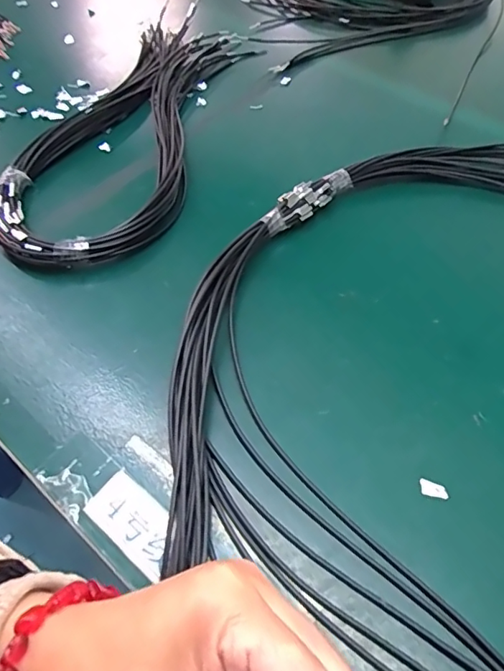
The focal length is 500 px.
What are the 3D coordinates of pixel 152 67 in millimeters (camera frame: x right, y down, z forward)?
(-133, -359, 641)

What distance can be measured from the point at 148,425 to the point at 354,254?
0.799 ft

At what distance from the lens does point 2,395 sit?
0.39 meters

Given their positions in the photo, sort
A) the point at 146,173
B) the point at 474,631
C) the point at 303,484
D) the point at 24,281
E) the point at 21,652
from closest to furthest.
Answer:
the point at 21,652, the point at 474,631, the point at 303,484, the point at 24,281, the point at 146,173

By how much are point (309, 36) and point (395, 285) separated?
50.9 cm

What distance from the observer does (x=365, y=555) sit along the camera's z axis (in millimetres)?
333

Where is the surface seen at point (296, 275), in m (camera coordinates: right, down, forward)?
(0.041, -0.055, 0.452)

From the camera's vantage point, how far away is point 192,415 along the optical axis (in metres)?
0.36

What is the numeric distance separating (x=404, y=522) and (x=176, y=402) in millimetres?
172

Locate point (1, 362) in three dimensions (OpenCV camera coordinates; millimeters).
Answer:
(-200, 20, 413)

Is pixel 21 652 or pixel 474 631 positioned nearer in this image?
pixel 21 652

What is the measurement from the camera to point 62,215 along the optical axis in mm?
516

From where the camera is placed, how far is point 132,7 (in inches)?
32.03

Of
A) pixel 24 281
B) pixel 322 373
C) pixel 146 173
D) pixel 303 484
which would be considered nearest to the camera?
pixel 303 484

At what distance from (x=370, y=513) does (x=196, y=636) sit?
197mm

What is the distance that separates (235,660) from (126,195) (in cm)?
44.8

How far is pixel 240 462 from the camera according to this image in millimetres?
359

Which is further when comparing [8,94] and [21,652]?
[8,94]

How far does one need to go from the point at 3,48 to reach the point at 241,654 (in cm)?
87.4

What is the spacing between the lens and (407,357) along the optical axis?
0.41 m

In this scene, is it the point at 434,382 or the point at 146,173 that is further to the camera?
the point at 146,173

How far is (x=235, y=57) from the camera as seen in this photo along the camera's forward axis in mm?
685

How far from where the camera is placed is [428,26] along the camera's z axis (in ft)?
2.47
